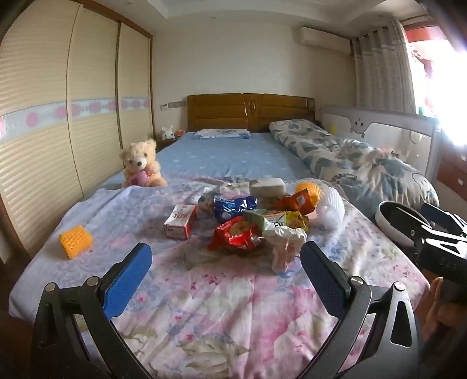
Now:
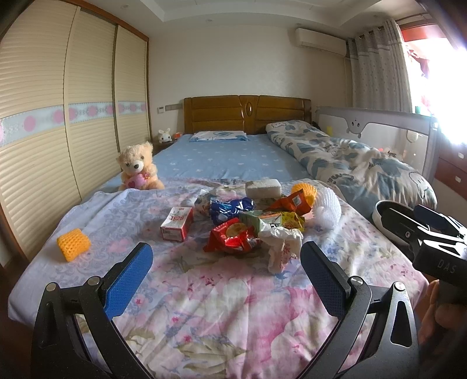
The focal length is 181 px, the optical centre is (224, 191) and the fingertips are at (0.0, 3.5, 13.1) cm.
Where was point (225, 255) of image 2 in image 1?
[229, 254]
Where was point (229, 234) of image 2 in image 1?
[233, 232]
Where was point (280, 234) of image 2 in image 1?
[284, 233]
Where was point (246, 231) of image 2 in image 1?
[250, 229]
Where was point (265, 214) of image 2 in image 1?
[269, 213]
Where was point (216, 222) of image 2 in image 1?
[220, 221]
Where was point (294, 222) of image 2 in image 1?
[298, 221]
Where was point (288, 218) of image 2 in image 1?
[292, 217]
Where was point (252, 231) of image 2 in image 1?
[255, 230]
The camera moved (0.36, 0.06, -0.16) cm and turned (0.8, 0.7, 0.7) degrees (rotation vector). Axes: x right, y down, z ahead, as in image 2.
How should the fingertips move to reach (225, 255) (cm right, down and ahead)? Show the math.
Same point in image 1: (229, 254)
Lens distortion: small
With the camera's turn undone = (229, 254) rotated by (-0.8, -0.7, -0.7) degrees = (228, 257)
Shift in x = 228 − 225 = 3 px, too small to triangulate
Estimated depth ≈ 29.5 cm
Right of the camera ≈ 0.1 cm
Down from the camera ≈ 10.9 cm
From the fingertips = (right, down, depth) − fingertips = (0.1, 10.9, 29.5) − (0.0, 3.5, 13.1) = (0.1, 7.4, 16.4) cm
Between the fingers? no
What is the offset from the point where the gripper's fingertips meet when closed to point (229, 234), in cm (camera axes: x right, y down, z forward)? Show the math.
Same point in image 1: (233, 232)
Lens distortion: small
With the camera's turn undone = (233, 232) rotated by (-0.8, -0.7, -0.7) degrees = (231, 235)
Shift in x = 231 − 229 = 2 px, too small to triangulate
Estimated depth ≈ 29.8 cm
Right of the camera = (x − centre x) × depth / focal length = (229 − 224) × 29.8 / 181 = 0.8 cm
Down from the camera = (y − centre y) × depth / focal length = (234 − 191) × 29.8 / 181 = 7.1 cm
From the fingertips = (right, down, depth) − fingertips = (0.8, 7.1, 29.8) − (0.0, 3.5, 13.1) = (0.8, 3.6, 16.7) cm
Between the fingers? no
